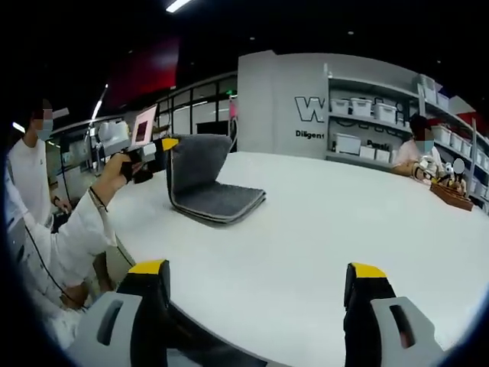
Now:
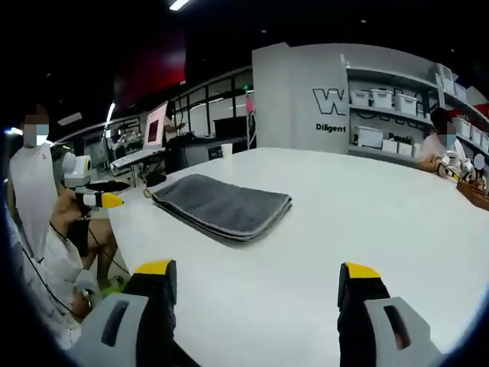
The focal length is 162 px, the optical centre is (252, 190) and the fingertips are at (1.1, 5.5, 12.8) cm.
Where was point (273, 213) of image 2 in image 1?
[249, 203]
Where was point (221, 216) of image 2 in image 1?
[204, 204]
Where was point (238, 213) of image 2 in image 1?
[218, 203]
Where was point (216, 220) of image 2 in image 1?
[199, 207]
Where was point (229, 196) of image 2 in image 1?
[212, 190]
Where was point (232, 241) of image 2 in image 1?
[213, 224]
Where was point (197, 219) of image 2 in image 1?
[182, 206]
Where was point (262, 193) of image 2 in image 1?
[241, 188]
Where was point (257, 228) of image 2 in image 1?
[234, 213]
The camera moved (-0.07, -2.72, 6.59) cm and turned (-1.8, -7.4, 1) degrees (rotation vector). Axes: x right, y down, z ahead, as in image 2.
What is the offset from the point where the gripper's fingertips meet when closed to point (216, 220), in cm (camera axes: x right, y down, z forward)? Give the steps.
In image 1: (199, 207)
Lens distortion: small
Without the rotation = (199, 207) rotated by (1.8, 7.4, -1) degrees = (222, 202)
Parallax in y = 202 - 220 = -18 px
Pixels from centre = 202 - 190 = 12 px
Depth = (focal length · move down - pixels from centre · move ahead) / parallax = (162 · (-2.72) - 12 · 6.59) / (-18) = (-440.64 - 79.08) / (-18) = -519.72 / (-18) = 28.9 cm
Right of the camera ≈ -6.7 cm
Down from the camera ≈ 5.6 cm
From the fingertips = (right, down, depth) - fingertips = (-6.7, 5.6, 28.9) - (1.1, 5.5, 12.8) = (-7.8, 0.1, 16.1) cm
Between the fingers? no
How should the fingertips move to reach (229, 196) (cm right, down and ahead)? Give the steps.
In image 1: (212, 190)
Lens distortion: small
Without the rotation = (212, 190) rotated by (1.8, 7.4, -1) degrees = (234, 185)
Parallax in y = 185 - 196 = -11 px
Pixels from centre = 185 - 190 = -5 px
Depth = (focal length · move down - pixels from centre · move ahead) / parallax = (162 · (-2.72) - (-5) · 6.59) / (-11) = (-440.64 - (-32.95)) / (-11) = -407.69 / (-11) = 37.1 cm
Right of the camera ≈ -5.4 cm
Down from the camera ≈ 1.5 cm
From the fingertips = (right, down, depth) - fingertips = (-5.4, 1.5, 37.1) - (1.1, 5.5, 12.8) = (-6.5, -4.0, 24.3) cm
Between the fingers? no
